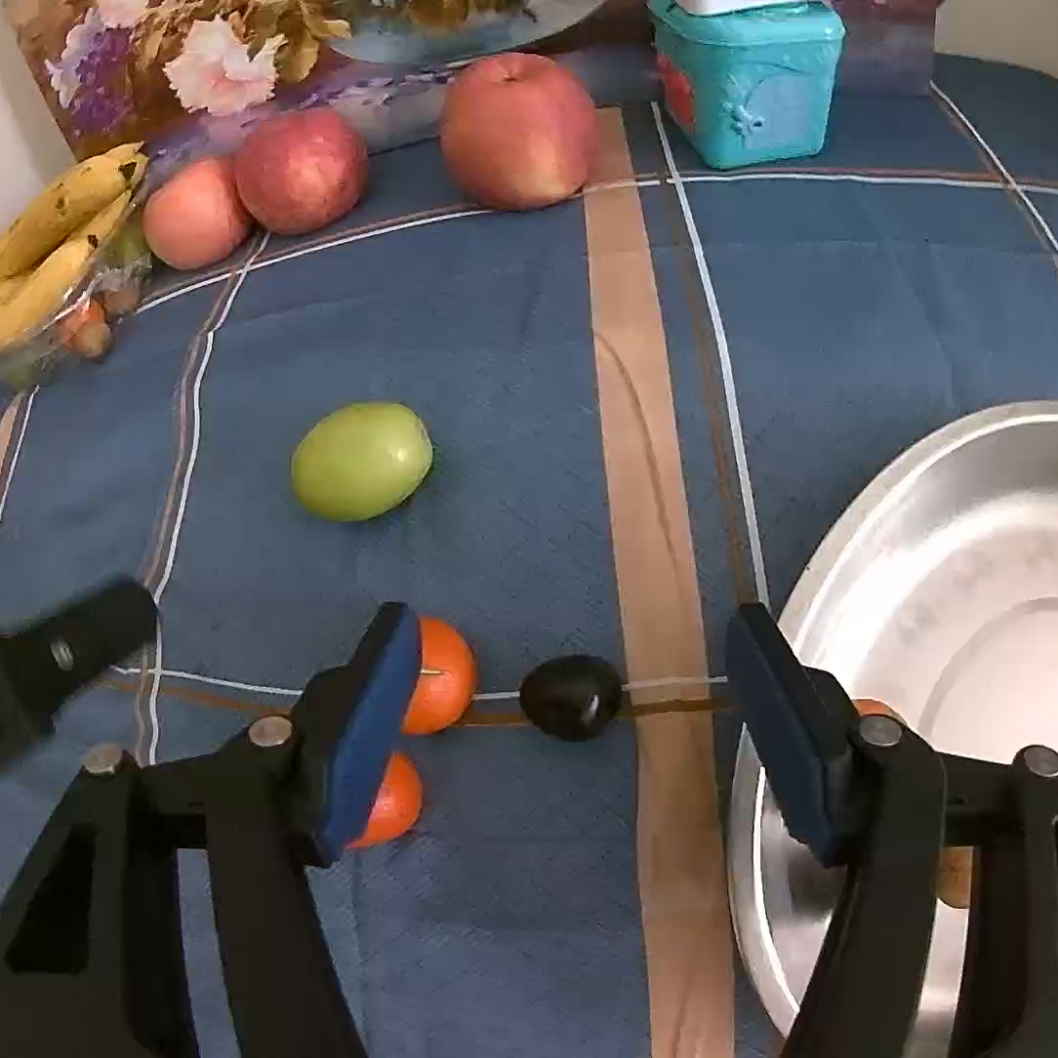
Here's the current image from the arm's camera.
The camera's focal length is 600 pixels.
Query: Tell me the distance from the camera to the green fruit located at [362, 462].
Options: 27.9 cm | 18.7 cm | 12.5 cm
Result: 18.7 cm
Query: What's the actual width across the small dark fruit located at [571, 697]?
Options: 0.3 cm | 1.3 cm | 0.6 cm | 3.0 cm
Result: 3.0 cm
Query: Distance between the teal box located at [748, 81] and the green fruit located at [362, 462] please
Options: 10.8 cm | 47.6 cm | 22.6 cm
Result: 22.6 cm
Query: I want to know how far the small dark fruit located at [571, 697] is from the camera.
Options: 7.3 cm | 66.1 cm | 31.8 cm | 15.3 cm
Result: 15.3 cm
